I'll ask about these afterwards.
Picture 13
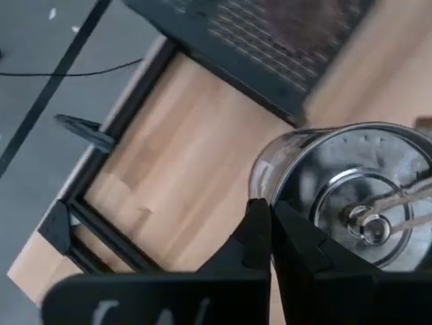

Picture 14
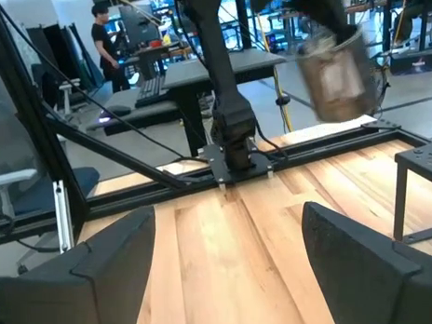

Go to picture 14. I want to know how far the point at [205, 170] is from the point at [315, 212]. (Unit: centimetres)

approx. 61.3 cm

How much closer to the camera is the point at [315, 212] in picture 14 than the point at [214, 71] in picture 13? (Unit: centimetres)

32.4 cm

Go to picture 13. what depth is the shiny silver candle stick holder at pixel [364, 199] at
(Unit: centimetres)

approx. 10.6 cm

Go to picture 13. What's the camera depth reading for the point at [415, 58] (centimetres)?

approx. 34.3 cm

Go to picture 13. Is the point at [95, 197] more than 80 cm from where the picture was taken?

no

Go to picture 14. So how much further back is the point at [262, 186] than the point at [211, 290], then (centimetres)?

approx. 21.4 cm

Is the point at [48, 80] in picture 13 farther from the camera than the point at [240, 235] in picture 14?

yes

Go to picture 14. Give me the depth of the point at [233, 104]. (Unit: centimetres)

approx. 60.4 cm

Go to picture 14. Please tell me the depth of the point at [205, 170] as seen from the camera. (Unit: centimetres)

approx. 70.8 cm

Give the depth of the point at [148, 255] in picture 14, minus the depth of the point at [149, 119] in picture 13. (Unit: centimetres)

-35.5 cm

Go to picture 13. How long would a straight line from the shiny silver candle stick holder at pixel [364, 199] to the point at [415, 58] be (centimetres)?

approx. 33.9 cm

